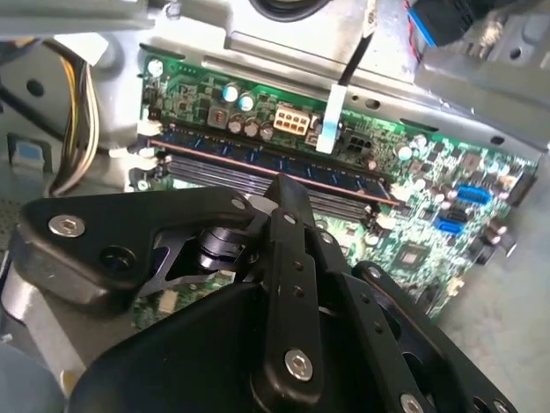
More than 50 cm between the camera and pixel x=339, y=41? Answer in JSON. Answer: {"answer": false}
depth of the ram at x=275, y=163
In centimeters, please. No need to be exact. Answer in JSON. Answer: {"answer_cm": 19}
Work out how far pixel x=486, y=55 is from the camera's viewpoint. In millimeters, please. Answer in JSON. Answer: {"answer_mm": 140}
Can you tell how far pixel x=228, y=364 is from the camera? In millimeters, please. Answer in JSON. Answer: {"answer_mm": 65}
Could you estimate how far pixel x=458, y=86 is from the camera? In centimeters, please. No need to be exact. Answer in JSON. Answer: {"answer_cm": 16}
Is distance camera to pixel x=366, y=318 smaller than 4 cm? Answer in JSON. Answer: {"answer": false}
